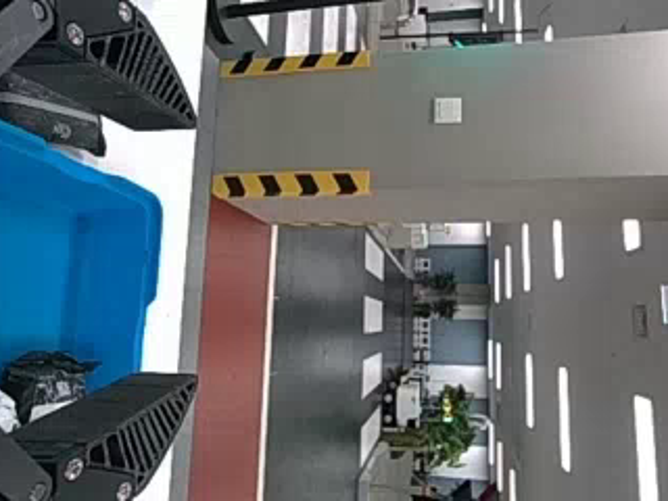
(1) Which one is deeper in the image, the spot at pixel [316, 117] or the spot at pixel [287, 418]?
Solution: The spot at pixel [287, 418]
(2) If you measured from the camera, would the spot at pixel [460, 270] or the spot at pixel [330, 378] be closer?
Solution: The spot at pixel [330, 378]
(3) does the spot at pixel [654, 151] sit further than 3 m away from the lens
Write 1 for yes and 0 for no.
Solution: 0
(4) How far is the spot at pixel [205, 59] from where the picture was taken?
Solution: 2.22 m
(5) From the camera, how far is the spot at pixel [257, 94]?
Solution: 2.30 m
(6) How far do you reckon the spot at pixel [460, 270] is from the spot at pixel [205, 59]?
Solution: 10.11 m
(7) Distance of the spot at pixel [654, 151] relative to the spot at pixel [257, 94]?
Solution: 1.83 m
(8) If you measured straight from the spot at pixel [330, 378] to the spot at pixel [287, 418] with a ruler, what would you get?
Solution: 1.26 m
